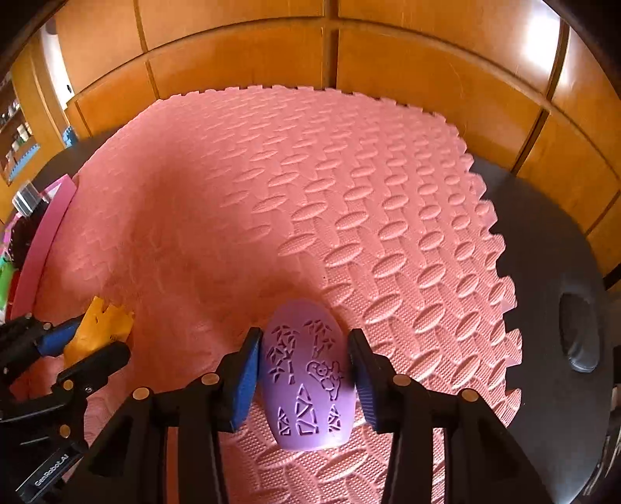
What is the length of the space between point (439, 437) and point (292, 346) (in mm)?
104

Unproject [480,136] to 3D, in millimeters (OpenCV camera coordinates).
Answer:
(306, -234, 284)

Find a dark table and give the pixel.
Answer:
(543, 240)

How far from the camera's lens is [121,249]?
15.5 centimetres

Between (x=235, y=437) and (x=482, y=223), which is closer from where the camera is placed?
(x=235, y=437)

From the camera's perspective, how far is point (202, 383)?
7.5 cm

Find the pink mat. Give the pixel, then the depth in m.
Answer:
(311,194), 0.179 m

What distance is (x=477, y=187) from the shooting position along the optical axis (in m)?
0.198

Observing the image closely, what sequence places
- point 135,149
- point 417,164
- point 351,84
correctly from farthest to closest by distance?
1. point 351,84
2. point 135,149
3. point 417,164

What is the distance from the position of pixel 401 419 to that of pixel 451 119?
1.414 ft

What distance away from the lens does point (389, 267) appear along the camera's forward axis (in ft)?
0.488

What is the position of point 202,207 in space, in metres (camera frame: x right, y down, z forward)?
(-0.081, -0.050, 0.173)

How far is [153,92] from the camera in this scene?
331 millimetres

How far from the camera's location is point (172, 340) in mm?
123

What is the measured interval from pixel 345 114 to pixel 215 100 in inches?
8.33

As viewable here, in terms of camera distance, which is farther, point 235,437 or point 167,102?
point 167,102

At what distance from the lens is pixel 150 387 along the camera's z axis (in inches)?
4.23

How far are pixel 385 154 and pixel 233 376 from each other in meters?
0.231

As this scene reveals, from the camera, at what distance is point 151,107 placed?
0.319 metres
